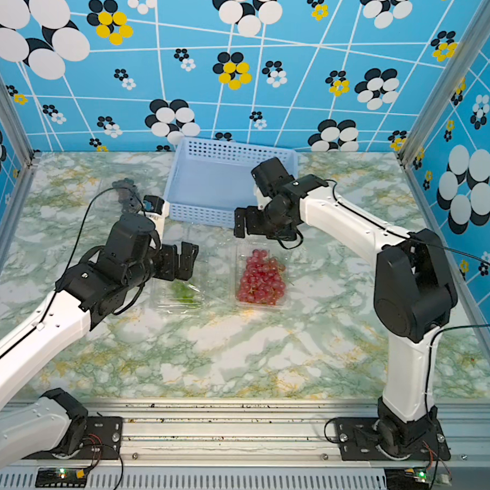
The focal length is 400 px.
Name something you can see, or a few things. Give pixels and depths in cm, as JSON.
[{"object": "black grape bunch", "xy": [126, 192], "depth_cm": 109.4}, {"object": "aluminium base rail frame", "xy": [293, 436], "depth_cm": 76.9}]
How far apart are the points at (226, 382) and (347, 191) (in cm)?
62.7
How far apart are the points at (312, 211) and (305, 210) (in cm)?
1.5
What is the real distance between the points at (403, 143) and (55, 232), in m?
1.06
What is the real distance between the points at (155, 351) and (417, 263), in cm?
55.2
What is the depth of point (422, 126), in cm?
114.7
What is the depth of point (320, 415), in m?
0.82
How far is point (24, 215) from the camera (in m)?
1.09
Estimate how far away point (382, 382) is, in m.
0.82
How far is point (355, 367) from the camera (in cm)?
83.5
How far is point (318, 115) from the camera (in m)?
1.17
